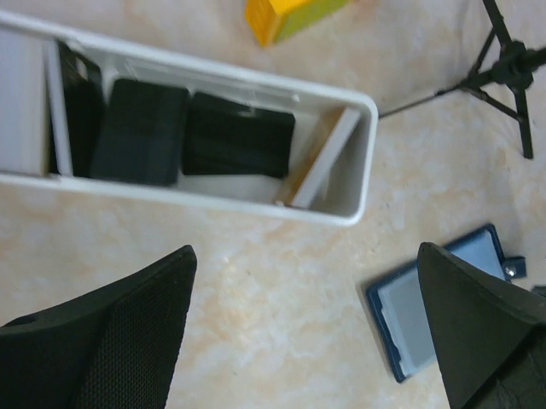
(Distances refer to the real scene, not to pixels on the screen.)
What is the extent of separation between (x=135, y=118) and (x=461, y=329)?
251mm

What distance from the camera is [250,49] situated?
0.312 meters

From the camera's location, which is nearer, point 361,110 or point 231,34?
point 361,110

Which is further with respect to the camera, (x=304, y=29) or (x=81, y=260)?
(x=304, y=29)

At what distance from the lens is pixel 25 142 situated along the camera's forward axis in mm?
234

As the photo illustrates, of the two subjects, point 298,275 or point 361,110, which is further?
point 298,275

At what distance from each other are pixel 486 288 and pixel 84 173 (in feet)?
0.804

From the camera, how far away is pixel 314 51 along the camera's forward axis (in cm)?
32.2

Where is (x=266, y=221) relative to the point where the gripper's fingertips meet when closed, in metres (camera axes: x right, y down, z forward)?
(-0.020, -0.004, 0.174)

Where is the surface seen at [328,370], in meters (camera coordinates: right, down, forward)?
(0.053, 0.155, 0.340)

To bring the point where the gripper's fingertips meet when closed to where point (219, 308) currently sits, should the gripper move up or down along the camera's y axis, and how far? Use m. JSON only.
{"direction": "down", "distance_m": 0.069}

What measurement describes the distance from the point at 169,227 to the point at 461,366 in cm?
25.0

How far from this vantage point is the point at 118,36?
29.4 cm

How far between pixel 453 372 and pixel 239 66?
276 millimetres

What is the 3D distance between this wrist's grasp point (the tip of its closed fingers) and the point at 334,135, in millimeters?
140

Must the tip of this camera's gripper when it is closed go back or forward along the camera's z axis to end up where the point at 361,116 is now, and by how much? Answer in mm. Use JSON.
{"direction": "forward", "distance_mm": 125}

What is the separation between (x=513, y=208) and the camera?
366 millimetres

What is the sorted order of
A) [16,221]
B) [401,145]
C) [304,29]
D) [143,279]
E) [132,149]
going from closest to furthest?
[143,279]
[132,149]
[16,221]
[304,29]
[401,145]

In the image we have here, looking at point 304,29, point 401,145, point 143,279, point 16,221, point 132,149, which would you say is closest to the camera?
point 143,279

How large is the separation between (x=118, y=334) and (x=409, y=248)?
12.12 inches

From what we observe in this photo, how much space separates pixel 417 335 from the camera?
1.119 ft

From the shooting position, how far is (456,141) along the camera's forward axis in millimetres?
350

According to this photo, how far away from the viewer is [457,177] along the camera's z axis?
353mm

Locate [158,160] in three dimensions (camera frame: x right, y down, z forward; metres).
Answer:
(-0.079, -0.031, 0.266)

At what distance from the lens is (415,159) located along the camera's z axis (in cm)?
34.4

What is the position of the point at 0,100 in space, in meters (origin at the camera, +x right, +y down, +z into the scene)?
(-0.160, -0.062, 0.232)

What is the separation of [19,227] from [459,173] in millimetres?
382
